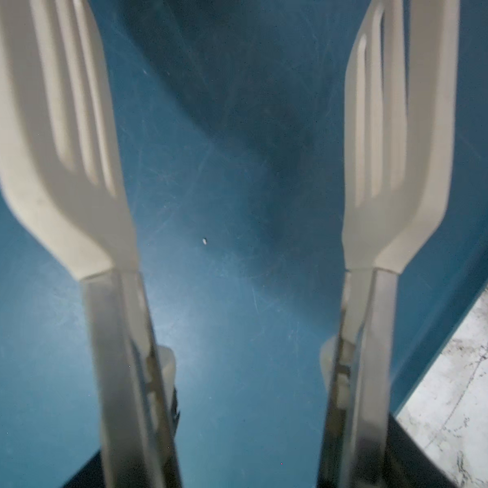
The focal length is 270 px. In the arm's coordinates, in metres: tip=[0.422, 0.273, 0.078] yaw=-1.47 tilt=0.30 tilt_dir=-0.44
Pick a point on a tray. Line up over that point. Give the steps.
Tray: at (226, 75)
Spot straight below the gripper: (243, 311)
Gap right in the picture: about -0.006 m
Gap up in the picture: about 0.107 m
Picture right, in the arm's axes = (cos(yaw), sin(yaw)) = (cos(-1.47), sin(-1.47)) = (0.101, -0.995)
Picture up, in the arm's axes = (-sin(yaw), cos(yaw)) = (0.995, 0.101)
Move = gap right * picture right + gap up * picture up = -0.006 * (0.101, -0.995) + 0.107 * (0.995, 0.101) = (0.106, 0.017) m
Goal = tip + move = (0.422, 0.273) + (0.106, 0.017) = (0.528, 0.290) m
Length of the move = sqrt(0.106^2 + 0.017^2) = 0.107 m
Already lined up (within 0.02 m)? 0.107 >= 0.02, so no
